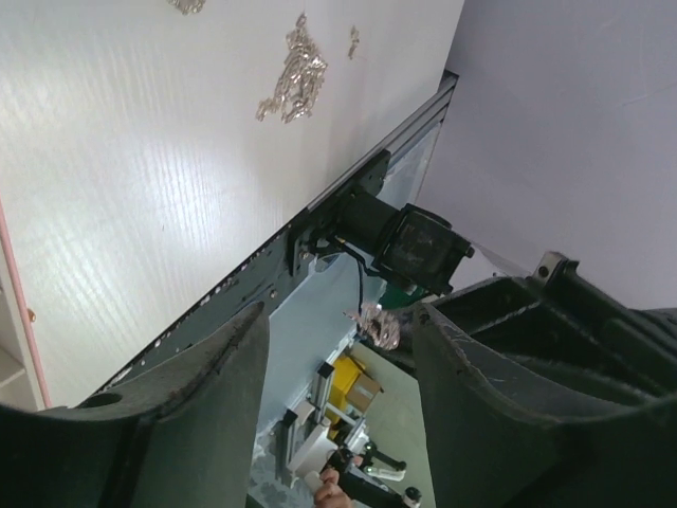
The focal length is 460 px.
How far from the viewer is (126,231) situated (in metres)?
0.27

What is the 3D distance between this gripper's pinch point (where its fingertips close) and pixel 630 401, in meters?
0.12

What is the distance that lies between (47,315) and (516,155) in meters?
0.67

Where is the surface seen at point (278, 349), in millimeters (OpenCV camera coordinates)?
(-82, 132, 625)

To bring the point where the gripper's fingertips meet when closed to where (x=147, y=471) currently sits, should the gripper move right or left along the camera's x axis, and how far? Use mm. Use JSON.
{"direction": "left", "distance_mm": 24}

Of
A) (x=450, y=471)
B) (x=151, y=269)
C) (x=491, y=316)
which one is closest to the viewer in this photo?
(x=450, y=471)

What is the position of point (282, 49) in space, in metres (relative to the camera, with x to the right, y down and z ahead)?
(-0.038, -0.139, 0.308)

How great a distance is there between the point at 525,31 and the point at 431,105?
153mm

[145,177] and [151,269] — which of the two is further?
[151,269]

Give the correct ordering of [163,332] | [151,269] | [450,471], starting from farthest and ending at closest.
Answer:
[163,332] → [151,269] → [450,471]

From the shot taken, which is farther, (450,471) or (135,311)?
(135,311)

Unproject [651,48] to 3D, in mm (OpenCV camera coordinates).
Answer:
(375, -247, 536)

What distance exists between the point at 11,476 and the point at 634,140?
73.2 centimetres

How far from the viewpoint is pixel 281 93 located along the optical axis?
33.3cm

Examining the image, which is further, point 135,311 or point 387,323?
point 135,311

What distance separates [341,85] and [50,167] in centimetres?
26.2

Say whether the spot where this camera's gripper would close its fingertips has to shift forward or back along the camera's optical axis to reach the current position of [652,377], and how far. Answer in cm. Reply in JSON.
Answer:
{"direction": "forward", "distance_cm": 2.7}

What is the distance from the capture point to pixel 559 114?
64.2cm

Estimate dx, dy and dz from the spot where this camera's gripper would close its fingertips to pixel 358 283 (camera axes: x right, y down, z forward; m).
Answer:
(0.035, 0.035, 0.675)

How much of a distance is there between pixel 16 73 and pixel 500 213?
73.8 cm

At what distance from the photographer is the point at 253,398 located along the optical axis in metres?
0.11

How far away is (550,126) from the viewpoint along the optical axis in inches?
25.92

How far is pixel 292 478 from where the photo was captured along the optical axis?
104.5 cm

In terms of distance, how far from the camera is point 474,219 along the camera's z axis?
829 mm

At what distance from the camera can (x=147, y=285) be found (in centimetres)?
31.5

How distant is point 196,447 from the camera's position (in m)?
0.07

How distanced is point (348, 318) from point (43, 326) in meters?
0.69
